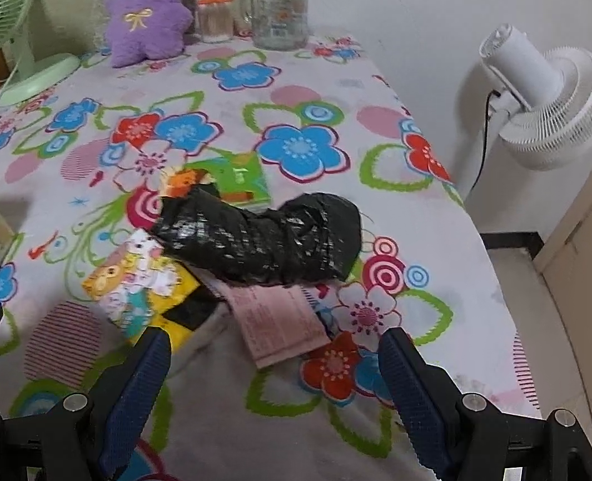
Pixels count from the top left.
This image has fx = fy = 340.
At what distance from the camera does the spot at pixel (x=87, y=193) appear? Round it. ~24 cm.
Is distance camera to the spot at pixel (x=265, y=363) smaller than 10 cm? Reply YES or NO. NO.
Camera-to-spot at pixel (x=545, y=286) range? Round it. ~106 cm.
